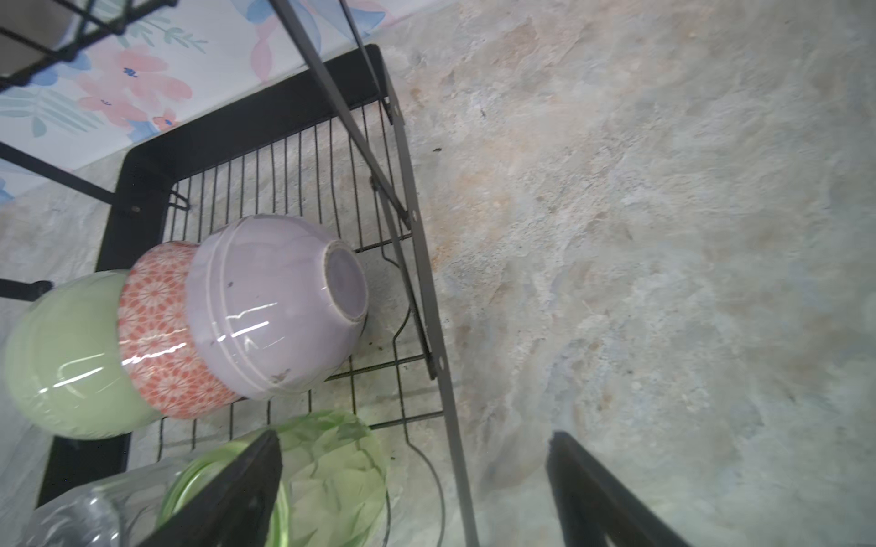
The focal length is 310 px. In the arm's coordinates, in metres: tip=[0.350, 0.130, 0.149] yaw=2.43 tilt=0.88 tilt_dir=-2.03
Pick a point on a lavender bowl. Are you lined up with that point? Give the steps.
Lavender bowl: at (270, 303)
Where the gripper would land if lowered straight down: (465, 423)
Offset right in the image ≈ -0.082 m
Offset up in the image ≈ 0.056 m
Image right, in the arm's axes = (cos(yaw), sin(yaw)) = (cos(2.43), sin(2.43)) = (-0.757, 0.653)
Image up, in the arm's axes = (-sin(yaw), cos(yaw)) = (-0.653, -0.757)
Move = offset right × image right + offset up × image up = -0.082 × (-0.757, 0.653) + 0.056 × (-0.653, -0.757) = (0.026, -0.096) m
Target = tip + move = (0.350, 0.130) + (0.026, -0.096) = (0.376, 0.034) m
Length of the move = √(0.026² + (-0.096)²) = 0.099 m
Lined up (within 0.02 m)? 0.099 ≥ 0.02, so no
